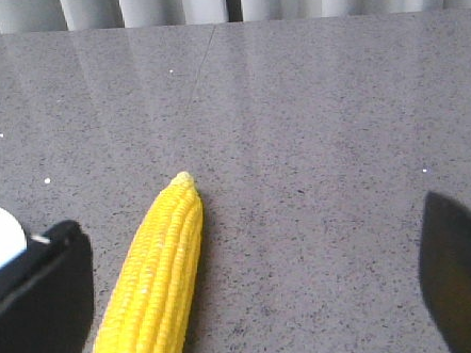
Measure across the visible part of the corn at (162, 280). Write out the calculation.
Actual size: about 4.5 cm
Edges: (122, 271), (193, 287)
Size in pixels = sqrt((193 - 122)^2 + (287 - 271)^2) = 73 px
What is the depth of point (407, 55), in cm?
61.7
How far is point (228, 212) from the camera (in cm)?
42.6
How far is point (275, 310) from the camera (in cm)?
34.6
